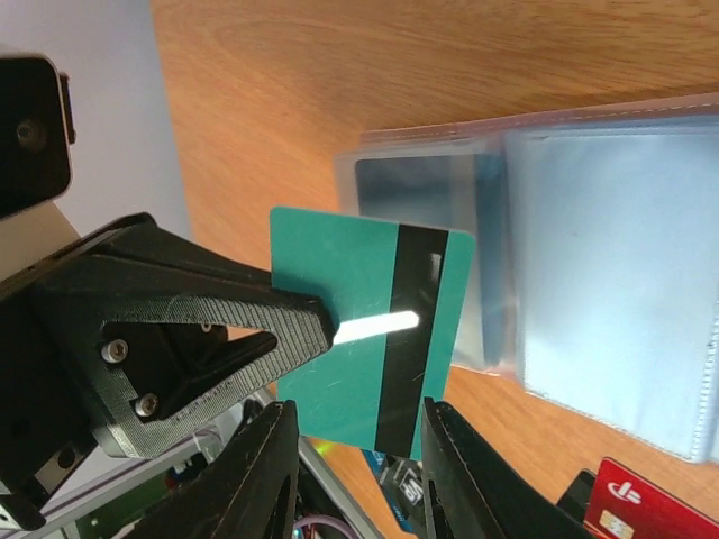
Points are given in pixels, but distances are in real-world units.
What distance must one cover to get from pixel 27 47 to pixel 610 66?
1.640ft

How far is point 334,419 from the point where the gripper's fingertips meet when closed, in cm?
5.5

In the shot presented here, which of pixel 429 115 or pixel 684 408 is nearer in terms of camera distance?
pixel 684 408

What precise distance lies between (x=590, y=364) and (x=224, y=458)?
121mm

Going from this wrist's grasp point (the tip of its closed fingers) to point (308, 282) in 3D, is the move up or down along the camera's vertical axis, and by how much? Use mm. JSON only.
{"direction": "up", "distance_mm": 29}

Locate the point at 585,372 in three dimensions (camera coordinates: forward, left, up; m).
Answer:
(0.144, -0.075, -0.035)

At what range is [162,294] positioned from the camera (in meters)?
0.122

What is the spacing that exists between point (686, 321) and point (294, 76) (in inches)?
8.37

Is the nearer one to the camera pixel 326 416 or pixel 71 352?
pixel 71 352

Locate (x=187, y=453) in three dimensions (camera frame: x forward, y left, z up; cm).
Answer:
(73.8, 28.5, -31.4)

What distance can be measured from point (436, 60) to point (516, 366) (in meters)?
0.120

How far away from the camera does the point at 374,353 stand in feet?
0.430

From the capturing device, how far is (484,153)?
14.7 cm

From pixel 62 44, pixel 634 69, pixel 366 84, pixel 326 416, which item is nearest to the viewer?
pixel 634 69

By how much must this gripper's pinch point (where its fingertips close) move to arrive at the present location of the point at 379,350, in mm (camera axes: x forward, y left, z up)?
(35, -6, 9)

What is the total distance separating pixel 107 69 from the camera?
0.454 metres

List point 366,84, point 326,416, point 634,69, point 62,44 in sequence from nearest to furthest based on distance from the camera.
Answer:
1. point 634,69
2. point 326,416
3. point 366,84
4. point 62,44

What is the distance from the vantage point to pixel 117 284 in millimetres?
123

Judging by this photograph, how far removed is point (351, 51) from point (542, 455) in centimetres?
19.6

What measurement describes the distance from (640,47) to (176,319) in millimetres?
144

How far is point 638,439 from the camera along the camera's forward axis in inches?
5.42

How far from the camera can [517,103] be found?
0.474ft

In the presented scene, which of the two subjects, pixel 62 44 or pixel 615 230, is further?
pixel 62 44

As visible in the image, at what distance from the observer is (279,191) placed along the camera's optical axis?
30.2 centimetres

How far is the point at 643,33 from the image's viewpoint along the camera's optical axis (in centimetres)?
11.1

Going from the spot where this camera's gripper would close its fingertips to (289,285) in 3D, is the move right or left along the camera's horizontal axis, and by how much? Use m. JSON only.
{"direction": "left", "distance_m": 0.020}

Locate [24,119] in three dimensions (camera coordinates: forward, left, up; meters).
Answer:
(0.122, 0.093, 0.041)
